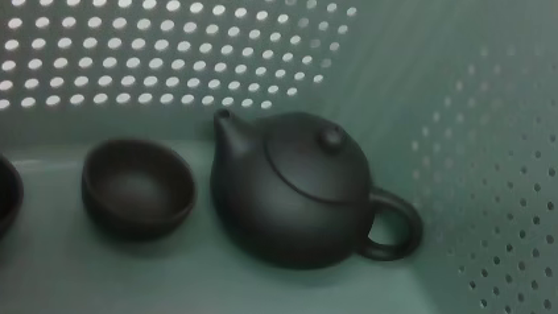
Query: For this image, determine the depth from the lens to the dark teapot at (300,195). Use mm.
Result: Looks like 348 millimetres.
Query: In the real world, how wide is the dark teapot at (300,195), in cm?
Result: I'd say 8.6 centimetres.
